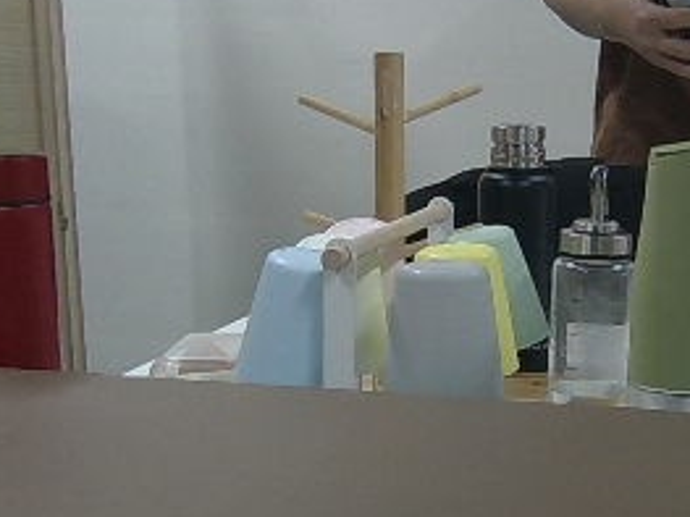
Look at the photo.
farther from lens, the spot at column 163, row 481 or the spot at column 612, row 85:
the spot at column 612, row 85
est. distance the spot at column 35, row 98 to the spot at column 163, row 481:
4.8 feet
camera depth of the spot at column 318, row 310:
2.4 feet
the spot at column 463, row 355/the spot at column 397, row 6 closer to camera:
the spot at column 463, row 355
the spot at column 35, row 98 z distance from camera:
6.2 feet
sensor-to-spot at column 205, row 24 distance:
8.9 feet
